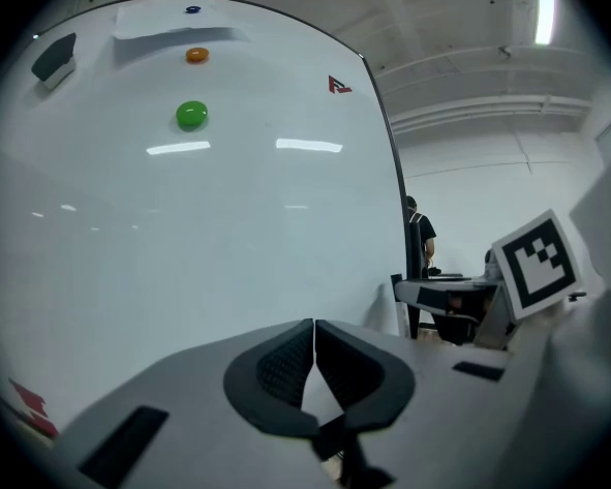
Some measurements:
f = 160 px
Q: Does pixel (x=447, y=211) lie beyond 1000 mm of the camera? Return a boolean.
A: true
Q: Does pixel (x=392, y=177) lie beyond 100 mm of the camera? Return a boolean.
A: true
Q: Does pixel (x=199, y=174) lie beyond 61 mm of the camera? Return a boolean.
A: true
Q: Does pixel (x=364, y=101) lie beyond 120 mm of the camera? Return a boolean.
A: true
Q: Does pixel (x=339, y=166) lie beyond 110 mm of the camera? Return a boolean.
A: true
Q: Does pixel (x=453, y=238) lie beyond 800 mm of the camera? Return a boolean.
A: true
